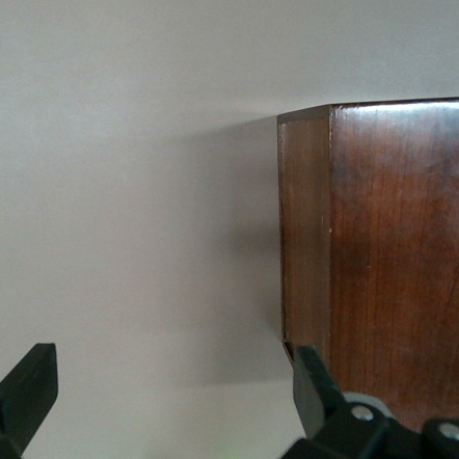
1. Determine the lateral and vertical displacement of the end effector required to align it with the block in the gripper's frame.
The lateral and vertical move bringing the gripper in line with the block is 0.198 m to the right and 0.063 m up.
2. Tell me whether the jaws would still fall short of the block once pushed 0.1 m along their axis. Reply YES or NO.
YES
